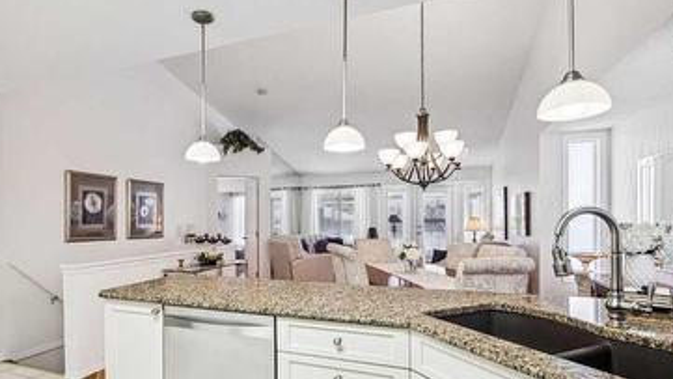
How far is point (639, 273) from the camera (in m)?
1.694
